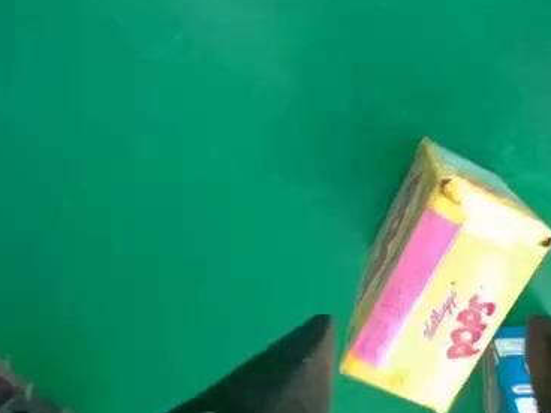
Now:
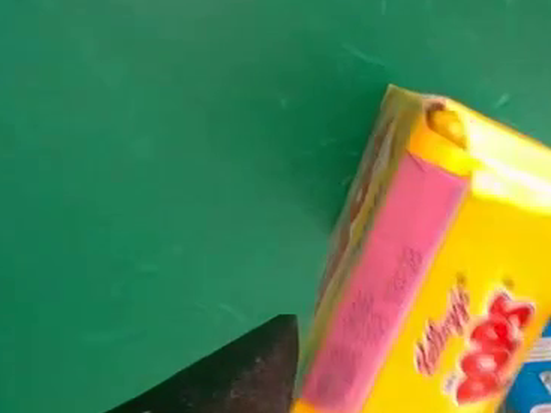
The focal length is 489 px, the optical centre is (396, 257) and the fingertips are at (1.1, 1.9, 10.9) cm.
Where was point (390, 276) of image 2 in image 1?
[411, 280]
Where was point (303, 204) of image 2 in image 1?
[354, 214]
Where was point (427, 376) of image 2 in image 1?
[429, 341]
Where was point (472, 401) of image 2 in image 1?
[457, 359]
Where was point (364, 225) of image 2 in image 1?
[397, 247]
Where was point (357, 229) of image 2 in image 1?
[392, 249]
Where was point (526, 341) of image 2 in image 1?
[491, 324]
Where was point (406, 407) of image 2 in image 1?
[415, 360]
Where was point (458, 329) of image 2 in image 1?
[450, 314]
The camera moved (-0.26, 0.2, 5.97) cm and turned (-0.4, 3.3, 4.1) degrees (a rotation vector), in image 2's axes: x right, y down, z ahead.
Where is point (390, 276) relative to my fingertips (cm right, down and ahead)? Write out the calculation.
In image 1: (411, 280)
Lens distortion: small
Corrected for the turn = (411, 280) rotated by (0.4, -3.3, -4.1) degrees = (384, 276)
Parallax in x = 384 - 390 = -6 px, too small to triangulate
Depth: about 8.8 cm
Right of the camera = (x - centre x) * depth / focal length = (390 - 396) * 8.8 / 489 = -0.1 cm
Down from the camera = (y - centre y) * depth / focal length = (276 - 257) * 8.8 / 489 = 0.3 cm
From the fingertips = (right, down, depth) - fingertips = (-0.1, 0.3, 8.8) - (1.1, 1.9, 10.9) = (-1.2, -1.6, -2.1) cm
Between the fingers? no
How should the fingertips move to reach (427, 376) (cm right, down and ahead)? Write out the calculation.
In image 1: (429, 341)
Lens distortion: small
Corrected for the turn = (429, 341) rotated by (0.4, -3.3, -4.1) degrees = (407, 336)
Parallax in y = 336 - 376 = -40 px
Pixels from centre = 336 - 257 = 79 px
Depth = (focal length * move down - pixels from centre * move ahead) / parallax = (489 * 0.2 - 79 * 5.97) / (-40) = (97.8 - 471.63) / (-40) = -373.83 / (-40) = 9.3 cm
Right of the camera = (x - centre x) * depth / focal length = (427 - 396) * 9.3 / 489 = 0.6 cm
Down from the camera = (y - centre y) * depth / focal length = (376 - 257) * 9.3 / 489 = 2.3 cm
From the fingertips = (right, down, depth) - fingertips = (0.6, 2.3, 9.3) - (1.1, 1.9, 10.9) = (-0.5, 0.4, -1.6) cm
Between the fingers? yes
